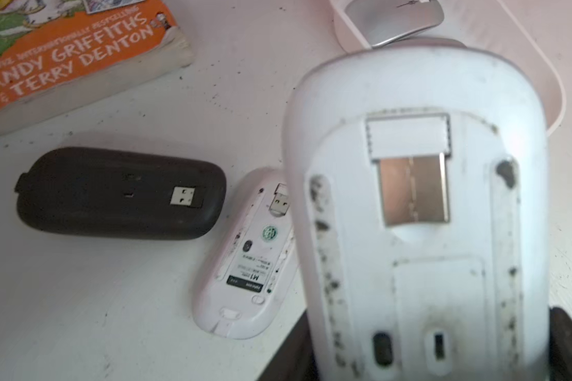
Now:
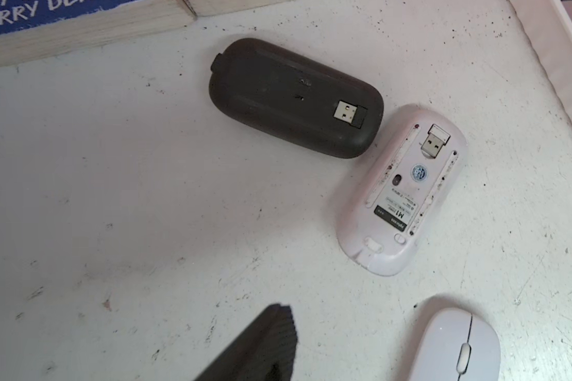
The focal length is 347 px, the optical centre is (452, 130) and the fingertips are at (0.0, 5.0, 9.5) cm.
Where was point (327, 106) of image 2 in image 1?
[161, 195]
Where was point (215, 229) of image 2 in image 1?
[52, 351]
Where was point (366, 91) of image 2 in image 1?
[203, 170]
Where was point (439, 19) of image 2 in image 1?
[278, 81]
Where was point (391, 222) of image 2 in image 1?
[246, 286]
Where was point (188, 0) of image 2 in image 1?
out of view
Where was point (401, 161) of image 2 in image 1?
[249, 228]
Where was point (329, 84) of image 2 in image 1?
[159, 174]
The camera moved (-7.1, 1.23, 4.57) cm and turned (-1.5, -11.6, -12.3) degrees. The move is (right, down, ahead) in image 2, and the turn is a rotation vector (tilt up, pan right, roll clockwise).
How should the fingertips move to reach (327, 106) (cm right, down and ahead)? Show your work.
Match in image 1: (161, 195)
Lens distortion: small
With the camera's turn undone = (161, 195) rotated by (1.5, 11.6, 12.3) degrees = (260, 130)
Parallax in x = 260 - 327 = -67 px
Pixels from centre = 260 - 452 = -192 px
Depth = (focal length * move right - pixels from centre * move ahead) / parallax = (347 * (-7.1) - (-192) * 4.57) / (-67) = (-2463.7 - (-877.44)) / (-67) = -1586.26 / (-67) = 23.7 cm
Right of the camera = (x - centre x) * depth / focal length = (327 - 452) * 23.7 / 347 = -8.5 cm
Down from the camera = (y - centre y) * depth / focal length = (106 - 130) * 23.7 / 347 = -1.6 cm
Offset = (right, down, depth) - fingertips = (-8.5, -1.6, 23.7) - (0.0, 5.0, 9.5) = (-8.5, -6.6, 14.2) cm
Would closing now pinch that exact spot? no
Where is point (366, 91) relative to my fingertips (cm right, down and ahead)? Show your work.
Match in image 1: (203, 170)
Lens distortion: small
With the camera's turn undone = (203, 170) rotated by (1.5, 11.6, 12.3) degrees = (295, 116)
Parallax in x = 295 - 366 = -71 px
Pixels from centre = 295 - 452 = -157 px
Depth = (focal length * move right - pixels from centre * move ahead) / parallax = (347 * (-7.1) - (-157) * 4.57) / (-71) = (-2463.7 - (-717.49)) / (-71) = -1746.21 / (-71) = 24.6 cm
Right of the camera ≈ -6.1 cm
Down from the camera ≈ -2.6 cm
Offset = (right, down, depth) - fingertips = (-6.1, -2.6, 24.6) - (0.0, 5.0, 9.5) = (-6.1, -7.6, 15.1) cm
Would closing now pinch that exact spot? no
